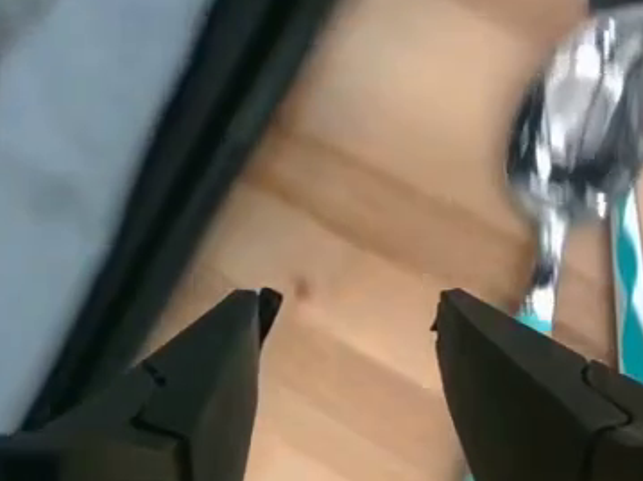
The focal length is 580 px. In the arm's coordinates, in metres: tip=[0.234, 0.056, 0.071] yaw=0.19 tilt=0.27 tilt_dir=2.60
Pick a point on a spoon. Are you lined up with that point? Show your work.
Spoon: pixel (586, 99)
Spot straight below the gripper: (389, 235)
Error right in the picture ≈ 0.057 m
Error up in the picture ≈ 0.044 m
Picture right, in the arm's axes = (cos(yaw), sin(yaw)) = (cos(0.19), sin(0.19)) = (0.982, 0.189)
Picture up, in the arm's axes = (-sin(yaw), cos(yaw)) = (-0.189, 0.982)
Move = error right · picture right + error up · picture up = 0.057 · (0.982, 0.189) + 0.044 · (-0.189, 0.982) = (0.048, 0.054) m
Target = tip + move = (0.234, 0.056) + (0.048, 0.054) = (0.282, 0.110) m
Length of the move = √(0.048² + 0.054²) = 0.072 m
Lined up (within 0.02 m)? 0.072 ≥ 0.02, so no
